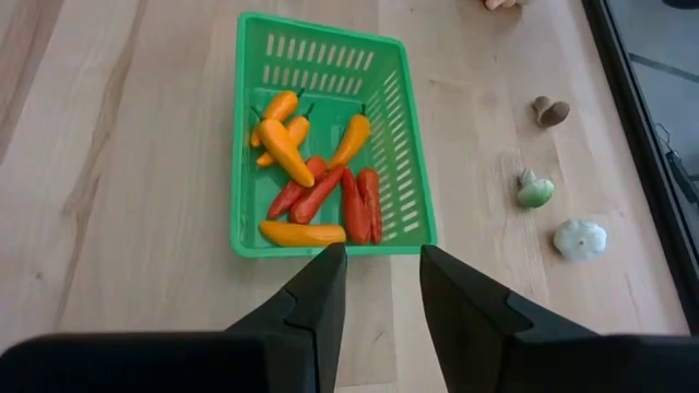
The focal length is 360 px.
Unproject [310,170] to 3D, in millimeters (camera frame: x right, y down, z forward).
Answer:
(-28, -19, 238)

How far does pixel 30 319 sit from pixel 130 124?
12.0cm

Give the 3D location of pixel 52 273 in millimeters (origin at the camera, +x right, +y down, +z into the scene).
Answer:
(-158, 39, 186)

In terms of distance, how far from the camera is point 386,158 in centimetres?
25.2

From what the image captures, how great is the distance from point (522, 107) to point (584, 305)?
7.58 inches

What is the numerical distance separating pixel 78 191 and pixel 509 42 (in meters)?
0.414

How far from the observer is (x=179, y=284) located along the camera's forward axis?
0.203m

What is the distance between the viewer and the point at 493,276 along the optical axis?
0.904 feet

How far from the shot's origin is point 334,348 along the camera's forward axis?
87mm

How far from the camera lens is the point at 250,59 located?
9.13 inches

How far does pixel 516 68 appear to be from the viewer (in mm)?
375

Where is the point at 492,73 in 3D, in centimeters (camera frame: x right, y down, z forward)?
(14.1, -12.7, 35.9)

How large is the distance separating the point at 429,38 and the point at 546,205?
0.194 meters

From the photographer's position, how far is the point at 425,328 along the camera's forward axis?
0.243 m

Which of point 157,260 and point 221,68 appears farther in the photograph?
point 221,68

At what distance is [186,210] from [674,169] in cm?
249.8

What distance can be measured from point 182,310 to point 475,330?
180mm

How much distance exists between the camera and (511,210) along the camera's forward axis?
0.305m

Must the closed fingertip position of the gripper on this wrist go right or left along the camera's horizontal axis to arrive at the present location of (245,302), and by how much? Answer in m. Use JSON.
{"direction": "left", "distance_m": 0.075}

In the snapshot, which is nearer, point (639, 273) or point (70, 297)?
point (70, 297)

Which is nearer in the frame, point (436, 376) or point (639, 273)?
point (436, 376)

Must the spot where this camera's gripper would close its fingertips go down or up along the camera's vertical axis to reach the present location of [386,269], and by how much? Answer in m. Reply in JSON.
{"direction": "down", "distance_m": 0.031}

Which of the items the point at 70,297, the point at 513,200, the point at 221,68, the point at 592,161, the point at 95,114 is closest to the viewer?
the point at 70,297

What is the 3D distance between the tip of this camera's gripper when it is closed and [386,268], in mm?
143

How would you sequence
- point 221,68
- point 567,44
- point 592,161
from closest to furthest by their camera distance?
point 221,68
point 592,161
point 567,44

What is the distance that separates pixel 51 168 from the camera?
0.663ft

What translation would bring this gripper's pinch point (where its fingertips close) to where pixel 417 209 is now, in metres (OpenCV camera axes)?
(0.029, -0.012, 0.106)
